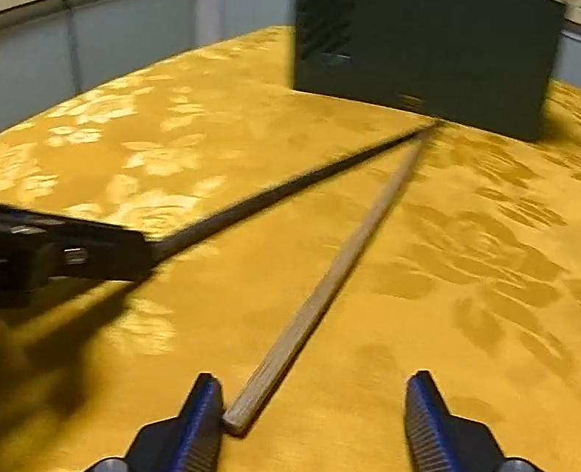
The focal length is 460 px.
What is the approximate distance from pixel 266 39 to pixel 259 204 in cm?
40.9

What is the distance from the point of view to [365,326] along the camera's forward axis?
154 millimetres

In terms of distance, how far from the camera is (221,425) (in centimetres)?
11.8

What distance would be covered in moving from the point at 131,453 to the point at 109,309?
0.270ft

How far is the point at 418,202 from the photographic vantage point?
22.4 cm

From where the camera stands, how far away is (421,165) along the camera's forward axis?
10.21 inches

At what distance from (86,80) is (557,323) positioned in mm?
972

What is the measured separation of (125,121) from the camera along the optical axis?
0.312 m

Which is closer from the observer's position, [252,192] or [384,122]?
[252,192]

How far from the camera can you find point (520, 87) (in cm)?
29.1

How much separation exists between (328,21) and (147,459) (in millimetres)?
328

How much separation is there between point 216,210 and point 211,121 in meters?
0.118

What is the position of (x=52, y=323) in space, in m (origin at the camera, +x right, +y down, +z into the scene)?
(-0.089, 0.031, 0.149)

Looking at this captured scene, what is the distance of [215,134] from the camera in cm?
28.8

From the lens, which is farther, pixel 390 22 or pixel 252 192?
pixel 390 22

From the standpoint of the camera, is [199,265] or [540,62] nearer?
[199,265]

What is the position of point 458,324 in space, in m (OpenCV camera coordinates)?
(0.061, 0.032, 0.155)

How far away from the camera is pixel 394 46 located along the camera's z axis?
0.316 metres

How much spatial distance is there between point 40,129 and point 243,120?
16.1 centimetres

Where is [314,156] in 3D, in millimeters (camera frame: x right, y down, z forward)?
(13, -46, 262)

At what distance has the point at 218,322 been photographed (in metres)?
0.154

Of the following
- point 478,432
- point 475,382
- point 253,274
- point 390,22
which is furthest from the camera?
point 390,22

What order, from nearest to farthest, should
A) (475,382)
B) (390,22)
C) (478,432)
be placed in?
1. (478,432)
2. (475,382)
3. (390,22)
